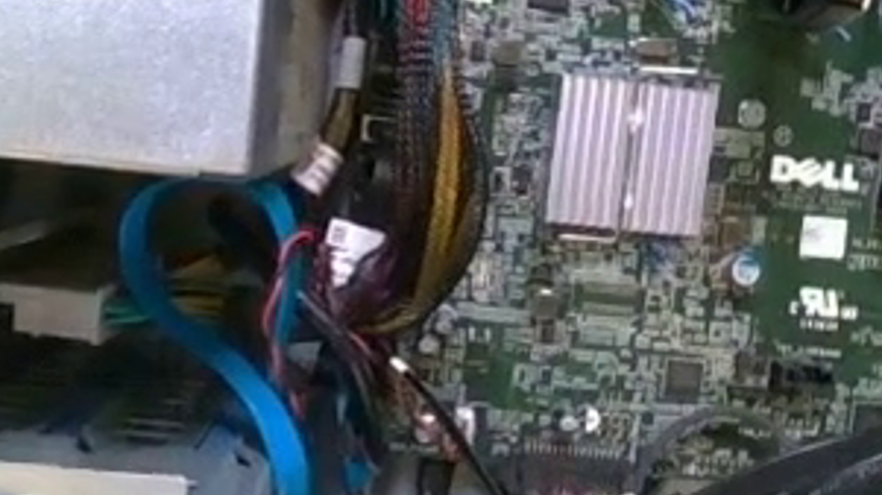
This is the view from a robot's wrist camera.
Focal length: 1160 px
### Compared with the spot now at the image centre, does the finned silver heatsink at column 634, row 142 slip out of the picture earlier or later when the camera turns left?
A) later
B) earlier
B

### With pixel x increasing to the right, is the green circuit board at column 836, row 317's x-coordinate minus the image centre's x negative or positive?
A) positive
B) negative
A

